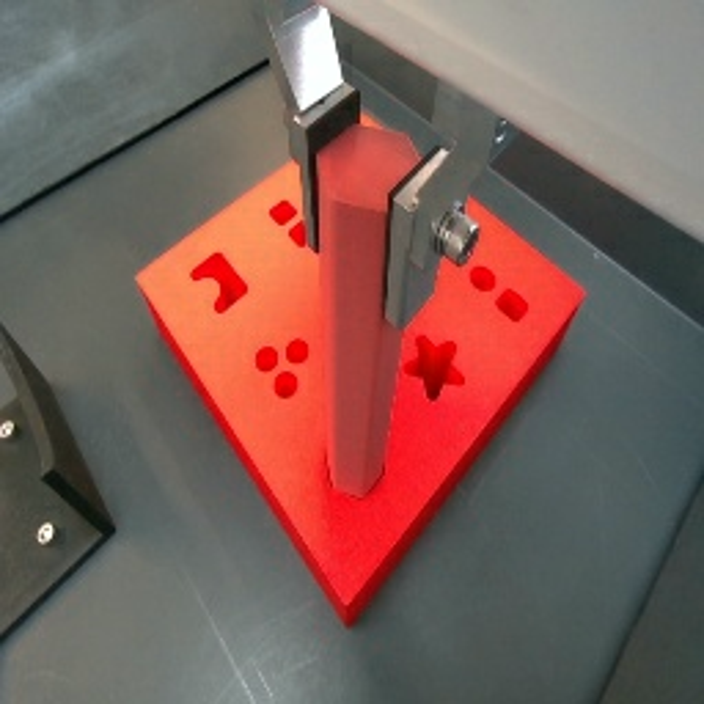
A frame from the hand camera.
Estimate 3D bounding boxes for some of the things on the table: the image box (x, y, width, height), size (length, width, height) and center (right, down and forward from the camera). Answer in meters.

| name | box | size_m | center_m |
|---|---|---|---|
| red shape sorting board | [319, 124, 99, 374] | [0.040, 0.028, 0.194] | [0.004, 0.019, 0.204] |

